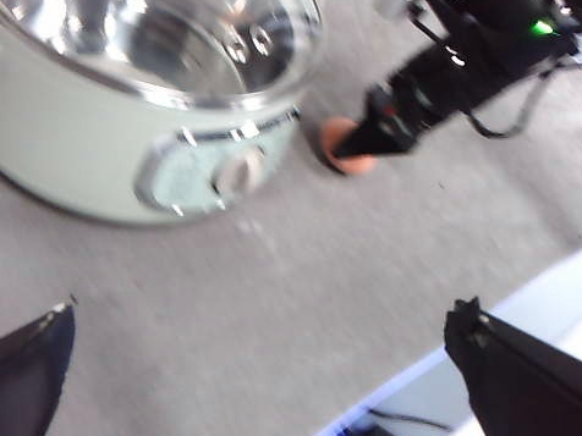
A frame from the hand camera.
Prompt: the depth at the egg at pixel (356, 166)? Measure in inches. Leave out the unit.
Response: 21

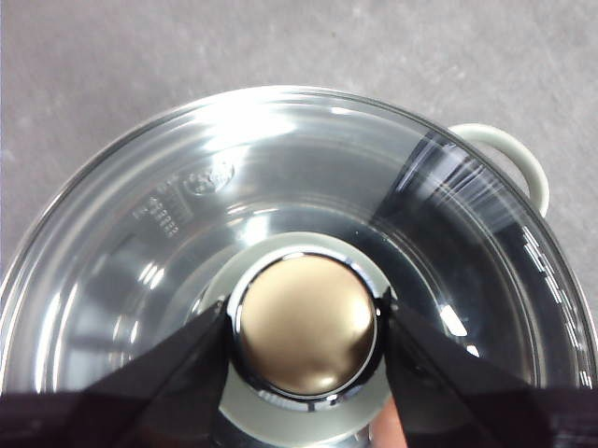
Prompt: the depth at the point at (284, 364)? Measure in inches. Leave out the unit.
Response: 5

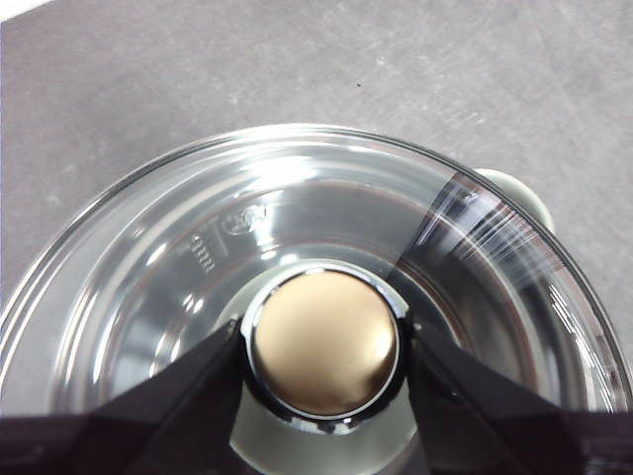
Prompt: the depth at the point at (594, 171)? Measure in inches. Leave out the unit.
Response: 16

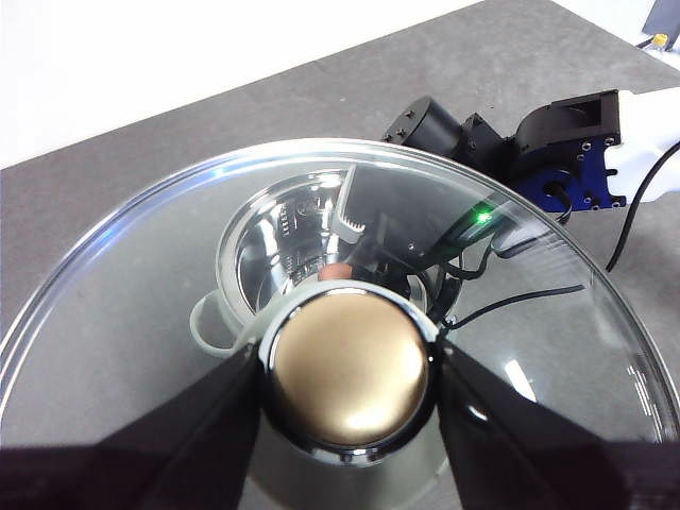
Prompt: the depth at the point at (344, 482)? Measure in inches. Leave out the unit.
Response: 5

